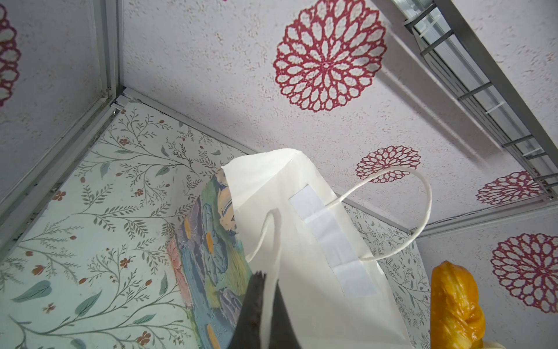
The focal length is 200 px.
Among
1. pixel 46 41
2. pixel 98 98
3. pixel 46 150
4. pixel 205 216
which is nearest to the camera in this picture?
pixel 205 216

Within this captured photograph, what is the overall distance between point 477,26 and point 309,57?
26.7cm

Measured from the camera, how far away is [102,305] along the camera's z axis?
0.279 meters

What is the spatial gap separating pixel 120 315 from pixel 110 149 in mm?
268

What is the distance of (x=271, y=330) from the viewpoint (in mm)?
63

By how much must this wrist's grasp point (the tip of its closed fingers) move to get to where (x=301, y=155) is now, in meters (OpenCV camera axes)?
(0.049, -0.071, 0.151)

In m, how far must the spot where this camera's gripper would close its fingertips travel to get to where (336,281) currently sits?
0.184

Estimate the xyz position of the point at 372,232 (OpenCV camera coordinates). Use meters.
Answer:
(0.391, 0.198, 0.692)

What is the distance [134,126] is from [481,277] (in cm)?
115.1

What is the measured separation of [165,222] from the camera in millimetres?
368

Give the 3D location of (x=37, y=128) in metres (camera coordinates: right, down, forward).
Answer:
(-0.371, -0.068, 0.319)

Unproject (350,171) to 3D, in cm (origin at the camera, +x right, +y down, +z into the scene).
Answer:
(28.8, -0.5, 63.6)

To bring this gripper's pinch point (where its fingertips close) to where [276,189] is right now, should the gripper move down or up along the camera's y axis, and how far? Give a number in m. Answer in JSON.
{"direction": "up", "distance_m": 0.031}

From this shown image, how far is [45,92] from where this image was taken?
0.306 meters

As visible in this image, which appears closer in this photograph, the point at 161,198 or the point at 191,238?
the point at 191,238

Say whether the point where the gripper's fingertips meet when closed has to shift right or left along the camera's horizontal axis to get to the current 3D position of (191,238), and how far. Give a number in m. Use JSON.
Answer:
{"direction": "left", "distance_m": 0.092}

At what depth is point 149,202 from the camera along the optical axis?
0.368m

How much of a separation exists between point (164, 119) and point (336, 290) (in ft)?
1.540

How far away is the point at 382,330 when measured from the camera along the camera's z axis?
0.205 meters

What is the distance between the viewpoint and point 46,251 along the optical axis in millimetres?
273

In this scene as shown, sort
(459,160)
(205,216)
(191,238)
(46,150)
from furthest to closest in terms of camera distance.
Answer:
1. (459,160)
2. (46,150)
3. (191,238)
4. (205,216)

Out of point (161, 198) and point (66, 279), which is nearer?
point (66, 279)

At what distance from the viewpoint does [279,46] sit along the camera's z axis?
37.4 cm

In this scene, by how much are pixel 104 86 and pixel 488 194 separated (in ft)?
3.806

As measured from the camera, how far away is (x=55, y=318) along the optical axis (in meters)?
0.252

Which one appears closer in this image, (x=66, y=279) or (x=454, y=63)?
(x=66, y=279)

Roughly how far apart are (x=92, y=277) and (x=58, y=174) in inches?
7.10
